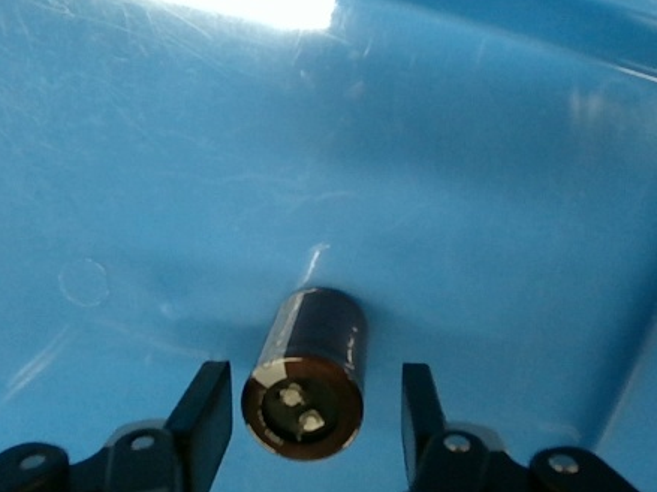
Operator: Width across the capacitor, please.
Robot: 27 mm
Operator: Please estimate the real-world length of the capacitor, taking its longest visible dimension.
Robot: 50 mm
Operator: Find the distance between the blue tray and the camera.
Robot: 150 mm
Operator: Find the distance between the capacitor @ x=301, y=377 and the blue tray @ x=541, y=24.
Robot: 108 mm
